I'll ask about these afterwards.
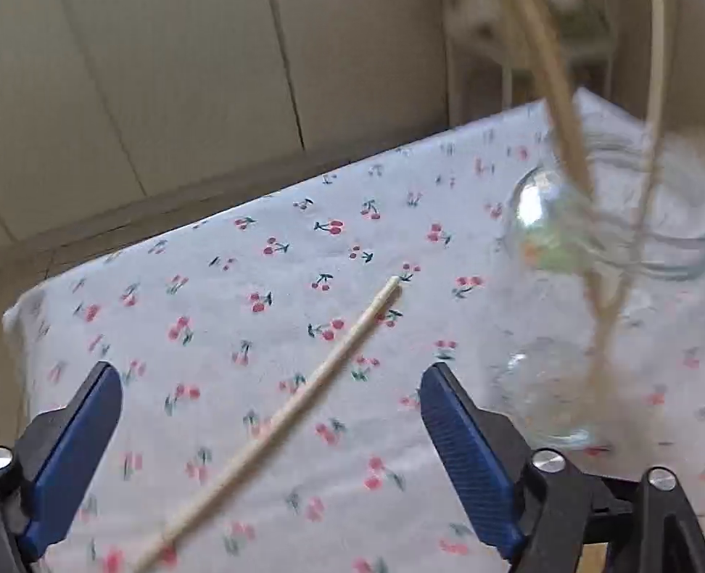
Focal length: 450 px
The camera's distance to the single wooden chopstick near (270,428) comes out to 176mm.
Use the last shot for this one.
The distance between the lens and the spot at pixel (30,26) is 550mm.
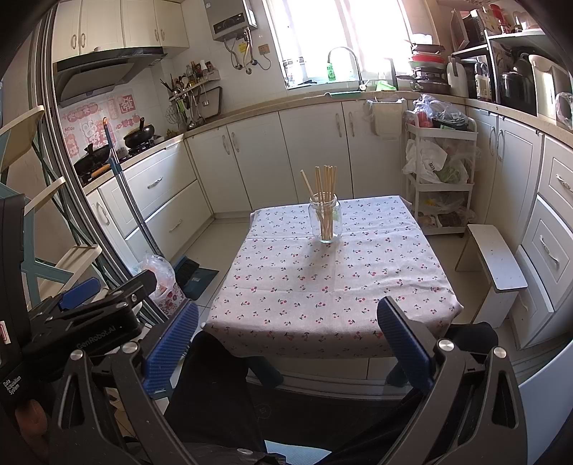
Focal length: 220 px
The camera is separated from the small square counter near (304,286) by 469mm.
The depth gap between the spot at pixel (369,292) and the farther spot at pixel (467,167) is 395mm.
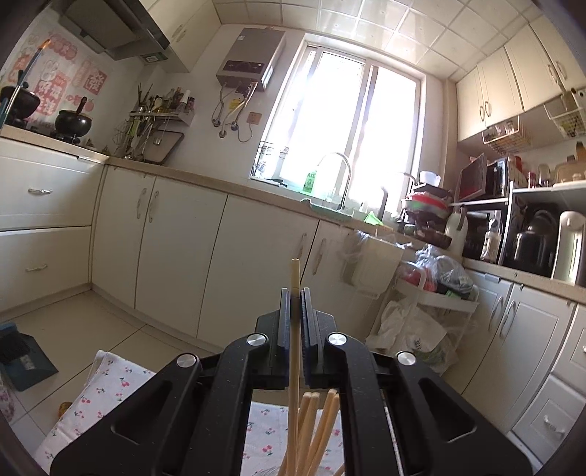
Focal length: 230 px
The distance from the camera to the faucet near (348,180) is 1379mm.
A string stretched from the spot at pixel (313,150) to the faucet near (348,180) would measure 324mm.
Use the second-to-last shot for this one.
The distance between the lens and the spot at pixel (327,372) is 667mm.
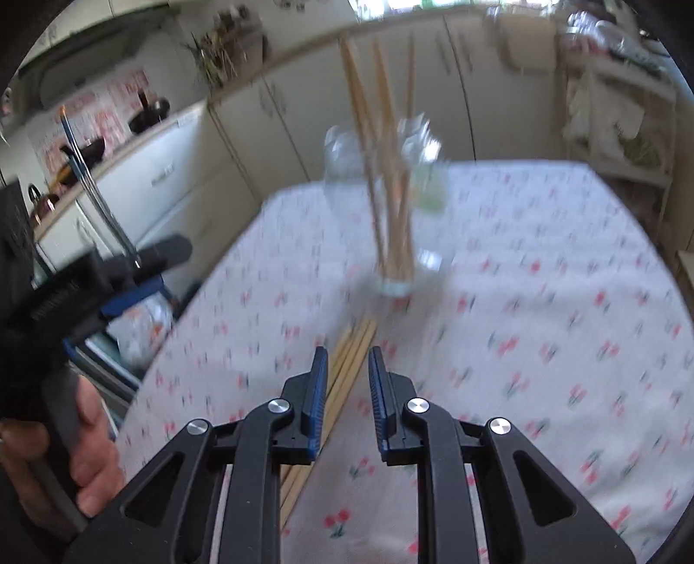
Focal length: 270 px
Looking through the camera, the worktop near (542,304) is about 153mm away.
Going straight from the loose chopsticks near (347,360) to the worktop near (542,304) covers 145mm.
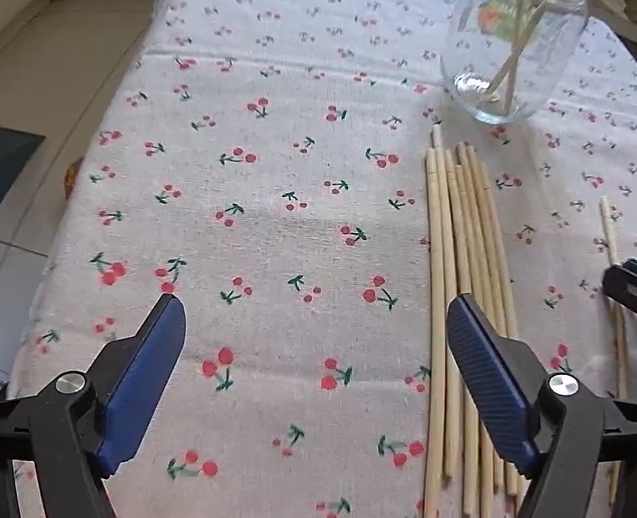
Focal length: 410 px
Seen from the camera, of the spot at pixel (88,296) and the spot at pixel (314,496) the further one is the spot at pixel (88,296).
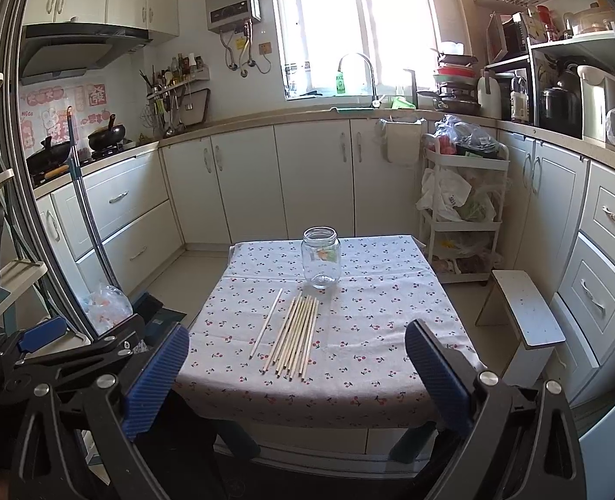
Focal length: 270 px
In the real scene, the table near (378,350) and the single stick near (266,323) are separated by 213mm, point to point.
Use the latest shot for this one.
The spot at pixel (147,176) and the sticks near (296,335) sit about 1368mm from each other.
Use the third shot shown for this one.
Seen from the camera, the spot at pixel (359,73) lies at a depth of 1442mm.
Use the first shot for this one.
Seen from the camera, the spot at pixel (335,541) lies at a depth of 144mm.
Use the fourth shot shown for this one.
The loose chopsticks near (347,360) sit 176mm from the camera.
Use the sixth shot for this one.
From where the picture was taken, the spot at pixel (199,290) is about 1324mm away.
